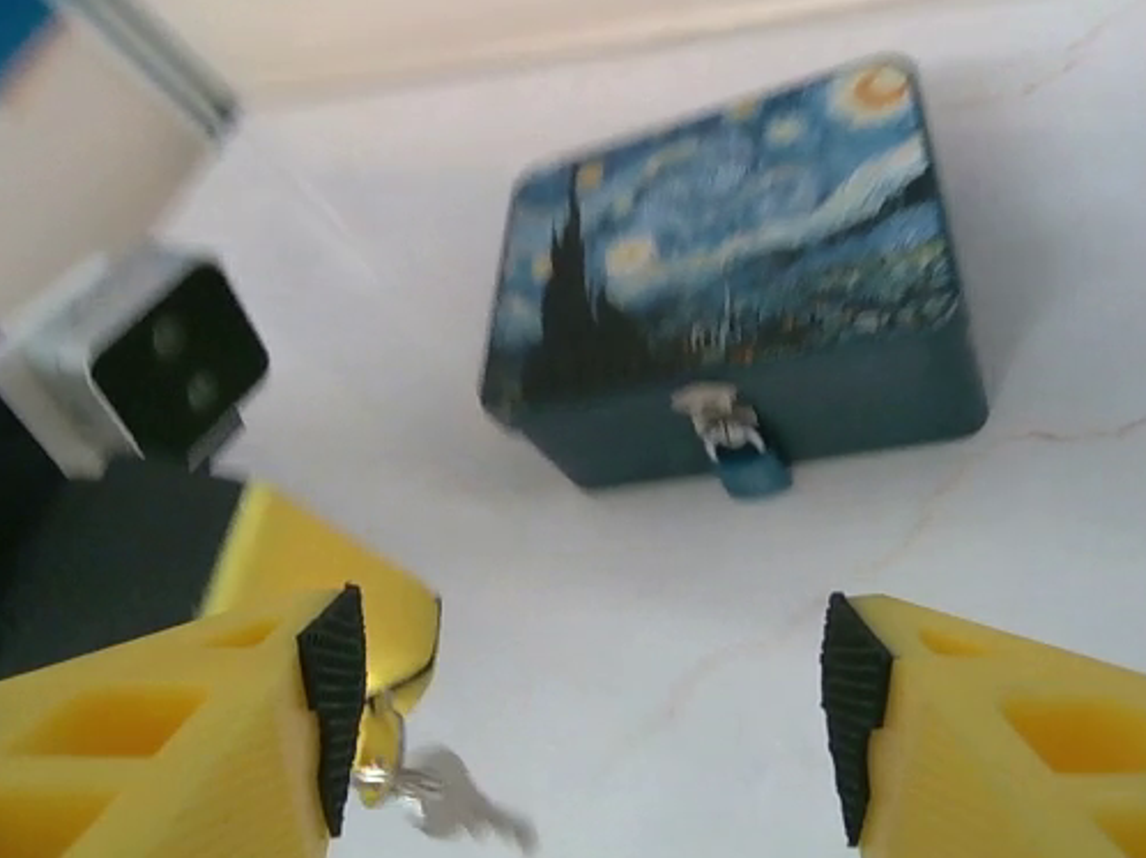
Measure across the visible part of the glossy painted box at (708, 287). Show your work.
Actual size ≈ 17.3 cm
Endpoints: (488, 331), (951, 240)
Apparent size = √((951 − 488)² + (331 − 240)²) = 472 px
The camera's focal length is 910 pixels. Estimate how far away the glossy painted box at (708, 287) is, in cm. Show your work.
Distance from the camera = focal length × actual size ÷ apparent size = 910 × 17.3 ÷ 472 = 33.4 cm
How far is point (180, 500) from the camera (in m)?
0.156
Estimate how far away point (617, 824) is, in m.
0.302
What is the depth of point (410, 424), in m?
0.461
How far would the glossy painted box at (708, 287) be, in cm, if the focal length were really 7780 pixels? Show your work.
Distance from the camera = focal length × actual size ÷ apparent size = 7780 × 17.3 ÷ 472 = 285.2 cm
